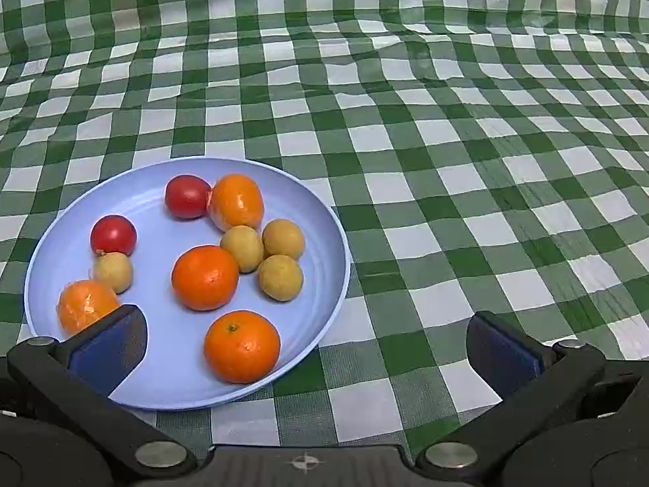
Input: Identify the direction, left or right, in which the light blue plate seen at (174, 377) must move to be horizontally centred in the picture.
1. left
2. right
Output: 2
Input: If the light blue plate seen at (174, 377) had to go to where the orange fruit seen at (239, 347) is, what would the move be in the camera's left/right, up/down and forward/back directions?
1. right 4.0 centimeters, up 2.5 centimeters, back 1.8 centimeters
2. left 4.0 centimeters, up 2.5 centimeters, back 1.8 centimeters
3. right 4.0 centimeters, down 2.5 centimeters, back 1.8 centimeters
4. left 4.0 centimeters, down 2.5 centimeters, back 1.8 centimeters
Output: 1
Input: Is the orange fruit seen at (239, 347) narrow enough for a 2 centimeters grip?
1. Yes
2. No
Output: 2
